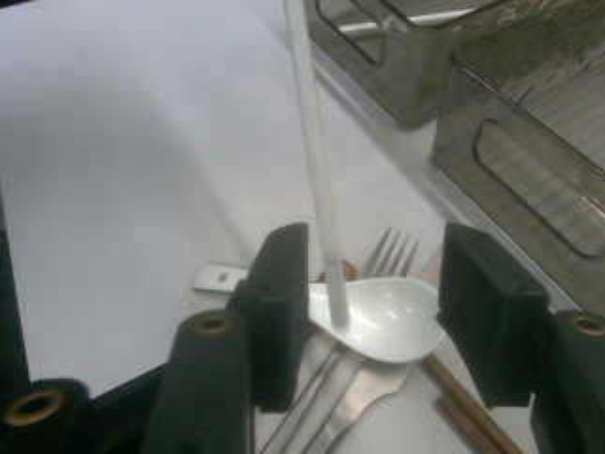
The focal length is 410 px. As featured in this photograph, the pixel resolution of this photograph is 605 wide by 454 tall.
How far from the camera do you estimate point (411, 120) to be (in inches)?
10.76

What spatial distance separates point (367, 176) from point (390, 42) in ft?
0.271

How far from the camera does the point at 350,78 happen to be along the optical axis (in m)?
0.316

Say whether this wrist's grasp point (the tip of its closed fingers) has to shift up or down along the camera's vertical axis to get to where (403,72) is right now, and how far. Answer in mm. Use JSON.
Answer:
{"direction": "up", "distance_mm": 102}

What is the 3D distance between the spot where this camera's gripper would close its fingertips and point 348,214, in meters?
0.139

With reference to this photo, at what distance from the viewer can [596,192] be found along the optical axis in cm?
16.1

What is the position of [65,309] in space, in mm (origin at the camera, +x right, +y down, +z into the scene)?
(-127, 44, 231)

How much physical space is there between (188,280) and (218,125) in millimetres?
121

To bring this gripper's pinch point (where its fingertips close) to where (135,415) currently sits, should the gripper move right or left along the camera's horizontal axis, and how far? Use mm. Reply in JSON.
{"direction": "left", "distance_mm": 45}

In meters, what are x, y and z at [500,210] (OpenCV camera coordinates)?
(0.112, -0.009, 0.224)

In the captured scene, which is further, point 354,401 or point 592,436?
point 354,401

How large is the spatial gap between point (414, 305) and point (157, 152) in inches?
7.92

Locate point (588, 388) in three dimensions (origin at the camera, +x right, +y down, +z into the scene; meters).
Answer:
(0.038, 0.022, 0.052)

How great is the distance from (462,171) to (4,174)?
29.6 centimetres

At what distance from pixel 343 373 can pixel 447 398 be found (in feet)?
0.162

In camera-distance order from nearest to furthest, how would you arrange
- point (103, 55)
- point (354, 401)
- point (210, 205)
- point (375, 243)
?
point (354, 401) < point (375, 243) < point (210, 205) < point (103, 55)

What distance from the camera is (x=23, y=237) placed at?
260 millimetres

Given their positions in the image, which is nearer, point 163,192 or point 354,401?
point 354,401

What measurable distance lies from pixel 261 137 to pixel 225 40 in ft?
0.397

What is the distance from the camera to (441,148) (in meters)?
0.247

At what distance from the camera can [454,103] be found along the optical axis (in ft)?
0.707

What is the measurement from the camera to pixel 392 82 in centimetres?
26.6

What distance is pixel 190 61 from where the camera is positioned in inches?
13.44

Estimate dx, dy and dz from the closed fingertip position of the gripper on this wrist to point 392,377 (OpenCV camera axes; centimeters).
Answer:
(2.4, 6.5, 8.2)

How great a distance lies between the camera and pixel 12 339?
27.1cm

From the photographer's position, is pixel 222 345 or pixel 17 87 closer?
pixel 222 345

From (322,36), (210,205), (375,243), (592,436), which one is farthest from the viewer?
(322,36)
